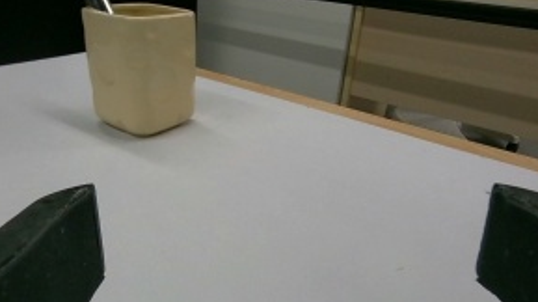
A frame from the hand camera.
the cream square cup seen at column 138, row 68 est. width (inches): 3.8
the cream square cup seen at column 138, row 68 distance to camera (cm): 35.4
